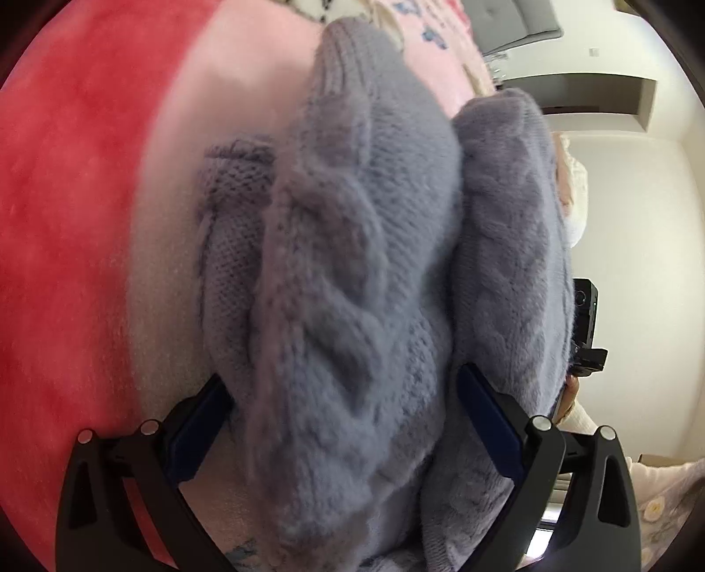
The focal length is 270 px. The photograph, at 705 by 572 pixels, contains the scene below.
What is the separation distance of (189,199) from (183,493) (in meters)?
0.111

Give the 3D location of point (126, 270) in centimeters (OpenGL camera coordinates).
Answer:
(-6.8, 0.8, -6.3)

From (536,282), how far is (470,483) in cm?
9.0

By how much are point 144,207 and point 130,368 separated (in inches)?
2.02

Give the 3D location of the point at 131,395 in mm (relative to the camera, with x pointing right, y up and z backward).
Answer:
(-70, -32, -62)

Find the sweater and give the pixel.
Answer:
[353,273]

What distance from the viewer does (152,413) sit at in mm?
67

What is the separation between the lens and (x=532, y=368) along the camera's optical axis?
87 mm

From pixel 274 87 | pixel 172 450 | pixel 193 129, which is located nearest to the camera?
pixel 172 450

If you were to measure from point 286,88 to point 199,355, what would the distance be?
12.6 cm

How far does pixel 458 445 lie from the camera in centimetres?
9.8

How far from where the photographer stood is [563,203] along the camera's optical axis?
418mm

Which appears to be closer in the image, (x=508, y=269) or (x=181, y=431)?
(x=181, y=431)

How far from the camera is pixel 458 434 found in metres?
0.098

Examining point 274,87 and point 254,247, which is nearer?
point 254,247

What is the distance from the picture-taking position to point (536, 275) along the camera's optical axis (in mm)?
87

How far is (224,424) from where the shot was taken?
87mm

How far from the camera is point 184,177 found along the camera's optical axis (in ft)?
0.246
